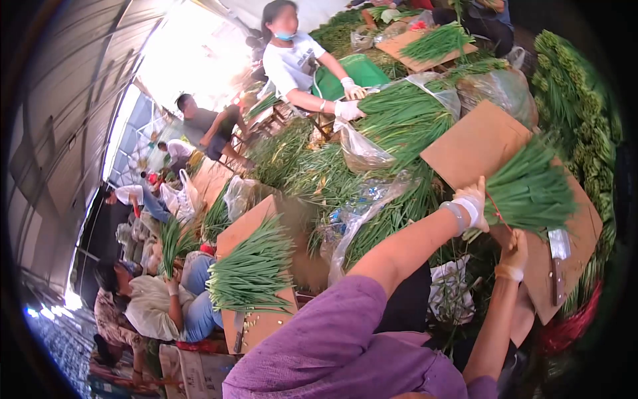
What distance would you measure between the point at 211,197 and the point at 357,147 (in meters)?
2.045

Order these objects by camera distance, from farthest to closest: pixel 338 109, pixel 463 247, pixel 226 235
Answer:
1. pixel 226 235
2. pixel 338 109
3. pixel 463 247

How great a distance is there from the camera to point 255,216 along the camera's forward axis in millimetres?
882

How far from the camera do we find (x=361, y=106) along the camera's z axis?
2.688 ft

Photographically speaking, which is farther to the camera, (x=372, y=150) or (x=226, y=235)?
(x=226, y=235)

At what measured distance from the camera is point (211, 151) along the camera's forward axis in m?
1.773

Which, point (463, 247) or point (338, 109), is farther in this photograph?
point (338, 109)

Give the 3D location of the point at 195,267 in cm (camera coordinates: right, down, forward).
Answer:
(-75.0, 44.5, 101.3)

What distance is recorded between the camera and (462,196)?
37.7 cm

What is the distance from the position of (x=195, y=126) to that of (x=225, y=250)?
134.1 cm

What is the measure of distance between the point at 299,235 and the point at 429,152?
0.873 metres

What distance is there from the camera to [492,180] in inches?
14.83

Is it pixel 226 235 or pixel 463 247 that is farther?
pixel 226 235

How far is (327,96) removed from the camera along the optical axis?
1.089 meters

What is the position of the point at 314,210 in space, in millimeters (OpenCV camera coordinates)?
(-28, 98, 1189)

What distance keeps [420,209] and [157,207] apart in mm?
3078

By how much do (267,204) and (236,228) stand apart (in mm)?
225

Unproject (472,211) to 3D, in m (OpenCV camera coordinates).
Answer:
(0.307, 0.035, 0.325)

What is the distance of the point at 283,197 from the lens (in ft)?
4.610

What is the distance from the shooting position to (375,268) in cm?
28.2

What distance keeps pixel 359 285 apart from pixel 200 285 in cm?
115.5

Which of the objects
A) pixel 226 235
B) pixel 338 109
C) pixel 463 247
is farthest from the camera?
pixel 226 235

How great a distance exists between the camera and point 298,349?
0.483 feet
